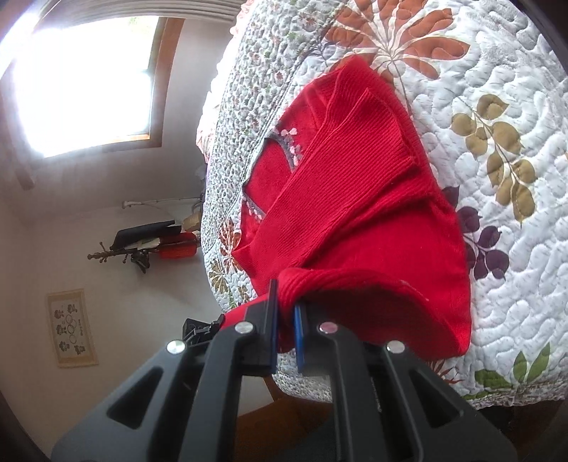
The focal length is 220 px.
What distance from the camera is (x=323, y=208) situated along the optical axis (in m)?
0.257

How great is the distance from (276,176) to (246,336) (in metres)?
0.297

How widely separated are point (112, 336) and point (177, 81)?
258.1 cm

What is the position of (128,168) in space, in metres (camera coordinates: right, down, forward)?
(-1.775, -0.732, 1.922)

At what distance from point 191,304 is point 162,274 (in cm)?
47.9

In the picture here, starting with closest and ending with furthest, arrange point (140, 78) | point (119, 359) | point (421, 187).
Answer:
point (421, 187), point (140, 78), point (119, 359)

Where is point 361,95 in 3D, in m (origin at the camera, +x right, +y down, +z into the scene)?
(0.069, -0.125, 0.161)

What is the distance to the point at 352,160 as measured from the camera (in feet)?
0.673

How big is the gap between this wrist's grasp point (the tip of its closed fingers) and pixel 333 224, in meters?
0.132

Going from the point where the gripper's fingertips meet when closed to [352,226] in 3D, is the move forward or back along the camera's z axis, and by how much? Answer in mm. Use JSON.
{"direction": "forward", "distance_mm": 94}

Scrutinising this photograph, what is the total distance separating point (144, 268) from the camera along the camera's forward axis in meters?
2.040

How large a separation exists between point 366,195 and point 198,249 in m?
2.607

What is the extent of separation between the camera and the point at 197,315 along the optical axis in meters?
2.230

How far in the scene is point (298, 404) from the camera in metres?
1.959

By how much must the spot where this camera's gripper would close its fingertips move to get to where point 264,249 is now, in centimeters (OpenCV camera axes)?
(-4.2, -0.5, 29.2)

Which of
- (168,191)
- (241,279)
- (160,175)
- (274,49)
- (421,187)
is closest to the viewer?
(421,187)

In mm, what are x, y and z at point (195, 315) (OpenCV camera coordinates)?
(-1022, 938, 2218)

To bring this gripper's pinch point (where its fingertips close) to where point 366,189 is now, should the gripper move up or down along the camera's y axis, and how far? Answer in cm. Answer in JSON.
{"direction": "up", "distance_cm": 7.8}

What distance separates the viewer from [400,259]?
183 mm

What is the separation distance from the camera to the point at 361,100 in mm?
164

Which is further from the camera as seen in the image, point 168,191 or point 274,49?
point 168,191

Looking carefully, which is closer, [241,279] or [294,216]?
[294,216]

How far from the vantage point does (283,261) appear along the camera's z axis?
36.0cm

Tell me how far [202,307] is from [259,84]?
2471 millimetres

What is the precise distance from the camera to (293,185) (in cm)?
29.4

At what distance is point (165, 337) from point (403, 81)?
8.517 feet

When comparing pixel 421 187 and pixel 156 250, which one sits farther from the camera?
pixel 156 250
